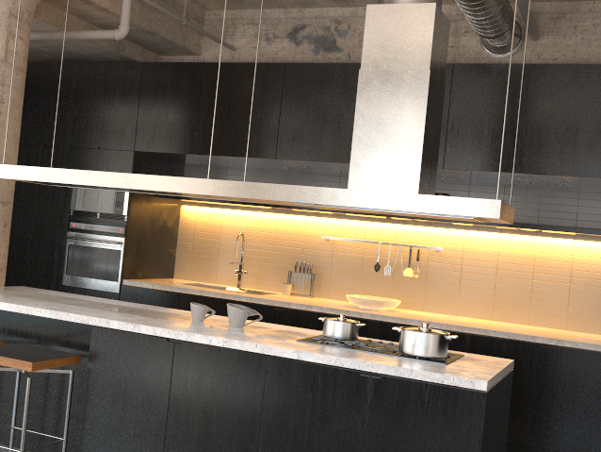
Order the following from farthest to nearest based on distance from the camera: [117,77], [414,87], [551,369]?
[117,77] > [551,369] > [414,87]

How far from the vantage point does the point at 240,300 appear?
738cm

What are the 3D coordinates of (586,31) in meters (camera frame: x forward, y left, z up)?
(7.44, -2.46, 1.68)

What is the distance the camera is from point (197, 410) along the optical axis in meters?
4.40

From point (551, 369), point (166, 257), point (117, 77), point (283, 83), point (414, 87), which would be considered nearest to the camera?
point (414, 87)

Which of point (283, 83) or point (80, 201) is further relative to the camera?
point (80, 201)

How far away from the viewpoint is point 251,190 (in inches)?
181

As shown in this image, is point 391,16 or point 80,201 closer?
point 391,16

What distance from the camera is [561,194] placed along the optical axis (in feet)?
24.4

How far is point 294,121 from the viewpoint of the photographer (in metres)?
7.25

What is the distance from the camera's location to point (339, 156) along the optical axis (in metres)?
7.09

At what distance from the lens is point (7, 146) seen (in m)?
5.65

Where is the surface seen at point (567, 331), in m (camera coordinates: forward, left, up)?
(7.26, -2.24, -0.89)

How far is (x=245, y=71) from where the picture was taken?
7439mm

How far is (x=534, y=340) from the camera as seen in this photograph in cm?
651

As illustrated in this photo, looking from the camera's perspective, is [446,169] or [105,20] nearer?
[446,169]

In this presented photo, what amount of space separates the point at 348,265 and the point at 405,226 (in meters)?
0.66

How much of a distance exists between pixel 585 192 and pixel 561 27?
1463 mm

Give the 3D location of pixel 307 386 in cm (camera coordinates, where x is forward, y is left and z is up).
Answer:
(419, -3, -80)

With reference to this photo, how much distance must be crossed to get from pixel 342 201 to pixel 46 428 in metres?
2.40

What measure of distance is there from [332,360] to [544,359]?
9.38 feet

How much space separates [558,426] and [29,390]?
3943mm

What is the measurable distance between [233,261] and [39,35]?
3004 millimetres
